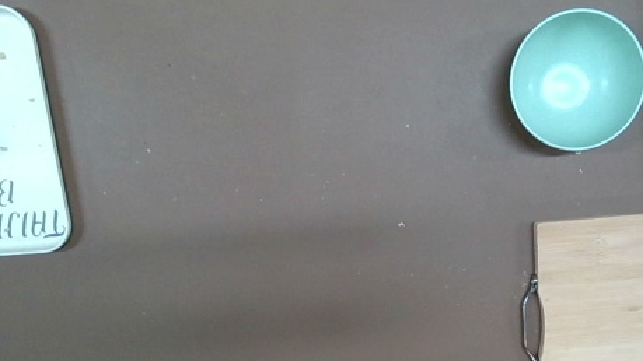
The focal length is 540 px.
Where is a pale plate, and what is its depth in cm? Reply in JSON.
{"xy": [7, 186], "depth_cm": 60.5}
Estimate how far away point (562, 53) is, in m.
0.558
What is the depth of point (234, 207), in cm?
60.7
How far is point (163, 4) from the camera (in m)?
0.567
